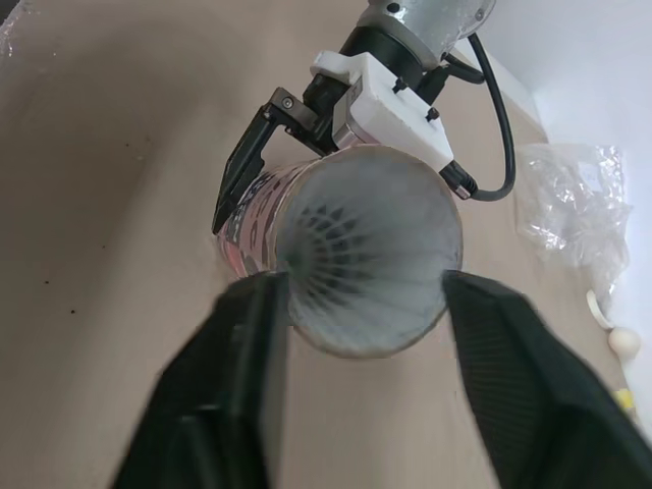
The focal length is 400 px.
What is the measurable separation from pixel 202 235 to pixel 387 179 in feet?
0.48

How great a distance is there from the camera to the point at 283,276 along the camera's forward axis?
10.5 centimetres

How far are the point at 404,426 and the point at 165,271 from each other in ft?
0.61

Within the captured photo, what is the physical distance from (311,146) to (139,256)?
0.352 feet

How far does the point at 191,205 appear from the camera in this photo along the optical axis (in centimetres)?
23.9

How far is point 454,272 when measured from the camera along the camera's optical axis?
0.11 meters

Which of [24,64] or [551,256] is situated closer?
[24,64]

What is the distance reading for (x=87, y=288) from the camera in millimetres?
188

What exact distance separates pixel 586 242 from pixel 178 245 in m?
0.50

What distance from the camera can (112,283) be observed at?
0.642ft

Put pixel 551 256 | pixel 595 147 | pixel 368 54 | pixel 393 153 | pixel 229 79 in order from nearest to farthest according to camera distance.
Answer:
pixel 393 153 → pixel 368 54 → pixel 229 79 → pixel 551 256 → pixel 595 147

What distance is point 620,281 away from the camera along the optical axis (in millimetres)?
588

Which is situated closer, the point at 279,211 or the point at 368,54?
the point at 279,211

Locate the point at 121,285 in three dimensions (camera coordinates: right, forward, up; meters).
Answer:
(-0.103, 0.198, -0.020)

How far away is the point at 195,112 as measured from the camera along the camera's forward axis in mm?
267

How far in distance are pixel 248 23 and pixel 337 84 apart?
199 mm

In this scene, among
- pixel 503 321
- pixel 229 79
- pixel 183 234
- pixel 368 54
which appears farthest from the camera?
pixel 229 79

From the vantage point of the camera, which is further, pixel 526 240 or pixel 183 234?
pixel 526 240

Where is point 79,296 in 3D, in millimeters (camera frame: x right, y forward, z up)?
(-116, 185, -24)

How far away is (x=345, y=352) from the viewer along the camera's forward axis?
102 mm

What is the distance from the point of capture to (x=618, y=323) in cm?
57.6

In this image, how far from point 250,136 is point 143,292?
97 millimetres

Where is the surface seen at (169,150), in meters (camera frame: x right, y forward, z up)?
(-0.098, 0.244, 0.058)
